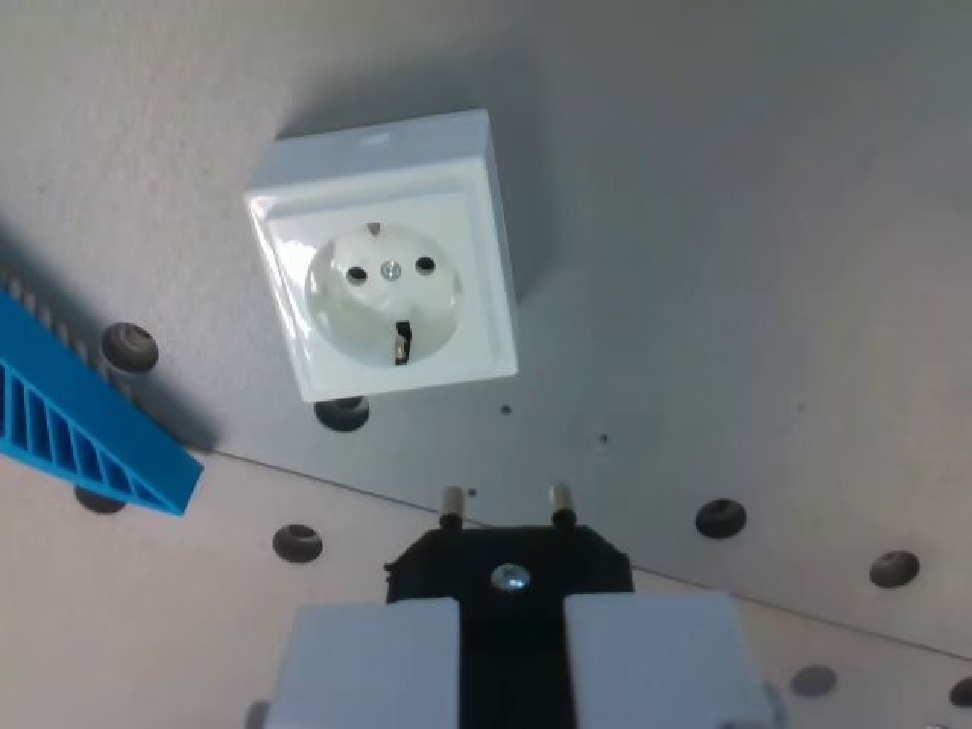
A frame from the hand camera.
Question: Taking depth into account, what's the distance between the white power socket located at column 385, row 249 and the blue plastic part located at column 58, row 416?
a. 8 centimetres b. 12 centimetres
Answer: b

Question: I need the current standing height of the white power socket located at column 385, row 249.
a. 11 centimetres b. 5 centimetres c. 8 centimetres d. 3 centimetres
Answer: b

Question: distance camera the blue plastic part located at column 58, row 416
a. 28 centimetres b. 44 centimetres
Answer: a

